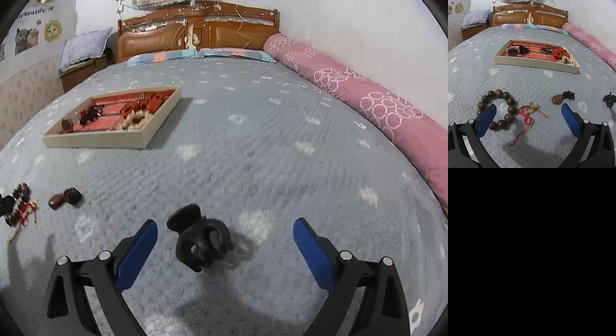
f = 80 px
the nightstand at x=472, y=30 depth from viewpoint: 40.3 in
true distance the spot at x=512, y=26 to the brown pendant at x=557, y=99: 55.5 in
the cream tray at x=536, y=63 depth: 10.6 in
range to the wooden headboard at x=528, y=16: 50.3 in
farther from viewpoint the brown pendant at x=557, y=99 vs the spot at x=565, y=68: The spot at x=565, y=68
